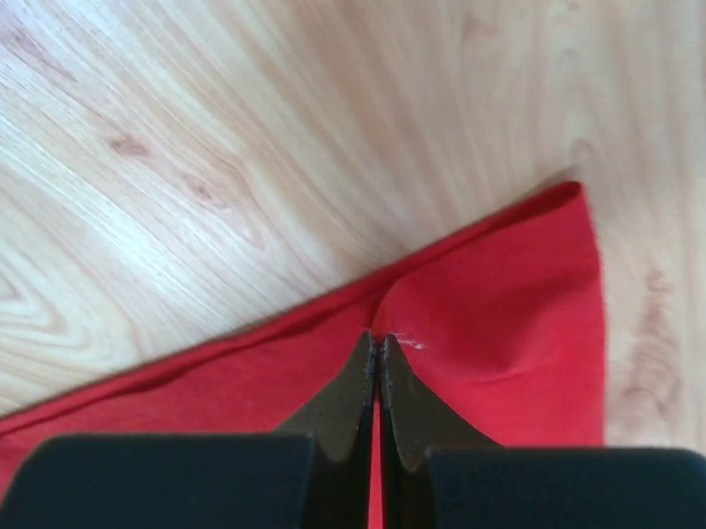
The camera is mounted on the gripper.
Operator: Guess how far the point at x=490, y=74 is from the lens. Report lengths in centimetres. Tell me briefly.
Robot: From the viewpoint of this photo, the point at x=490, y=74 is 14 centimetres away.
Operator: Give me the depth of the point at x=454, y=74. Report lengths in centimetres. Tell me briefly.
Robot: Seen from the camera, the point at x=454, y=74 lies at a depth of 14 centimetres.
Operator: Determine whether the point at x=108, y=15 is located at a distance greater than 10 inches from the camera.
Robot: No.
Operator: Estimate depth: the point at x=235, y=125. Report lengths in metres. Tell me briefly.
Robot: From the viewpoint of this photo, the point at x=235, y=125 is 0.14 metres away.
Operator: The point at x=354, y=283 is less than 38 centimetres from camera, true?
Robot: Yes.
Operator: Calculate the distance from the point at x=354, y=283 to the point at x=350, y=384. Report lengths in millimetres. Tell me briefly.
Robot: The estimated distance from the point at x=350, y=384 to the point at x=354, y=283 is 78 millimetres.
